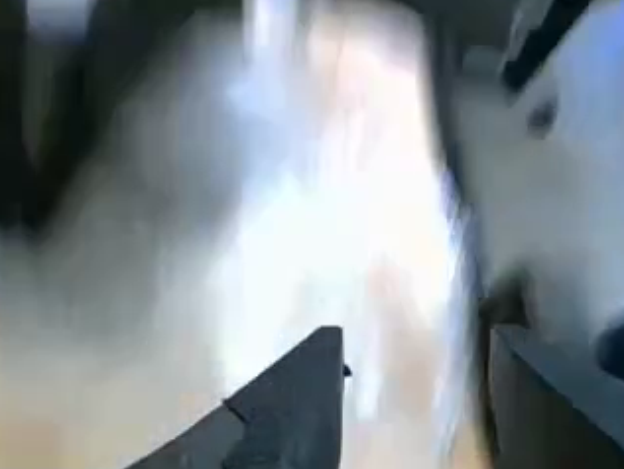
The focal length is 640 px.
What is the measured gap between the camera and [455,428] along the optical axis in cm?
23.8

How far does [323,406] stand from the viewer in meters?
0.085

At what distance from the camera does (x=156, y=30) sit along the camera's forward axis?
0.144m

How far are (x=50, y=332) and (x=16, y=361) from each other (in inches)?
0.53

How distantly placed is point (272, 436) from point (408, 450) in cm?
17.3

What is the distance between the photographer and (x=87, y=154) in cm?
16.3

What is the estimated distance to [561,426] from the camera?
2.98 inches

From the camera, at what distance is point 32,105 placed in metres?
0.149

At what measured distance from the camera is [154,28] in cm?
14.3

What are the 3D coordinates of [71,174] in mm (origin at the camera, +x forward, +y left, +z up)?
(163, 60, 15)

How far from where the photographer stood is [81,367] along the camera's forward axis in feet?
0.693

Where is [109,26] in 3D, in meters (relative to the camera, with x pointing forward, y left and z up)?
(0.142, 0.044, 0.045)

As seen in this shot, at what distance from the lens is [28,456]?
195mm

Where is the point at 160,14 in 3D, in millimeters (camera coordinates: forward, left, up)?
(141, 33, 48)
